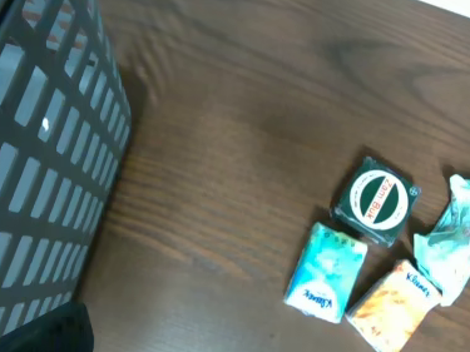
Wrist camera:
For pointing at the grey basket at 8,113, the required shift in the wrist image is up.
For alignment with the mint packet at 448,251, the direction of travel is right.
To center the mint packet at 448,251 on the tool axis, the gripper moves 14.5 cm to the right and 14.3 cm down.
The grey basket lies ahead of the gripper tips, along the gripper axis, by 8.7 cm.
